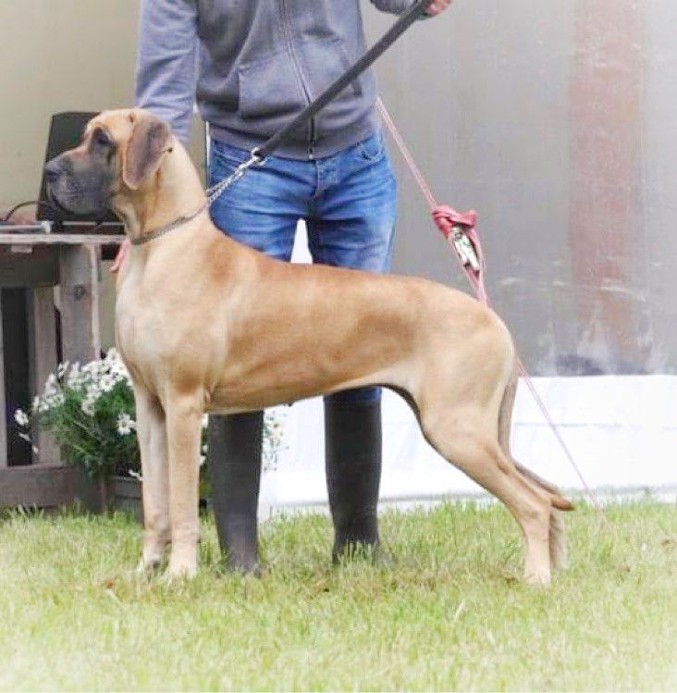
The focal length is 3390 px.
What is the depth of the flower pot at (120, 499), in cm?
1346.1
